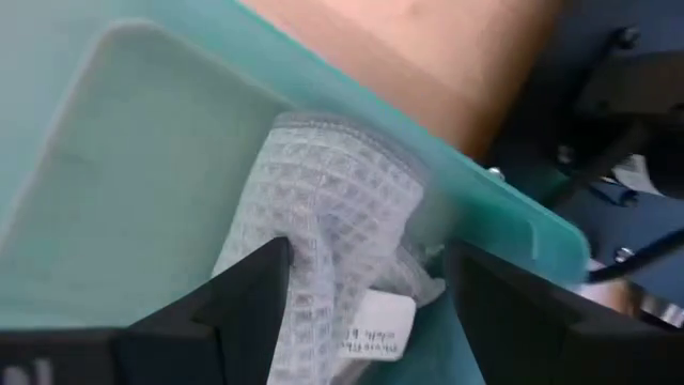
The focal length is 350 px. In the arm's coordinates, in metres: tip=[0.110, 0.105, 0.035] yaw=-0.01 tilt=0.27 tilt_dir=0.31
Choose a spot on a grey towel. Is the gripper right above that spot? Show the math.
Grey towel: at (321, 246)
Where the gripper would land: (368, 243)
Error right in the image ≈ -0.017 m
Error up in the image ≈ 0.003 m
Image right, in the arm's axes = (cos(yaw), sin(yaw)) = (cos(-0.01), sin(-0.01)) = (1.000, -0.010)
Image up, in the arm's axes = (-sin(yaw), cos(yaw)) = (0.010, 1.000)
Move = error right × image right + error up × image up = -0.017 × (1.000, -0.010) + 0.003 × (0.010, 1.000) = (-0.017, 0.003) m
Goal = tip + move = (0.110, 0.105) + (-0.017, 0.003) = (0.093, 0.108) m
Length of the move = √((-0.017)² + 0.003²) = 0.017 m
Lined up (within 0.02 m)? 0.017 < 0.02, so yes
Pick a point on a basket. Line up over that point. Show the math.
Basket: at (128, 160)
Where the gripper would land: (368, 243)
Error right in the image ≈ -0.081 m
Error up in the image ≈ 0.023 m
Image right, in the arm's axes = (cos(yaw), sin(yaw)) = (cos(-0.01), sin(-0.01)) = (1.000, -0.010)
Image up, in the arm's axes = (-sin(yaw), cos(yaw)) = (0.010, 1.000)
Move = error right × image right + error up × image up = -0.081 × (1.000, -0.010) + 0.023 × (0.010, 1.000) = (-0.081, 0.024) m
Goal = tip + move = (0.110, 0.105) + (-0.081, 0.024) = (0.029, 0.129) m
Length of the move = √((-0.081)² + 0.024²) = 0.084 m
Already lined up (within 0.02 m)? 0.084 ≥ 0.02, so no
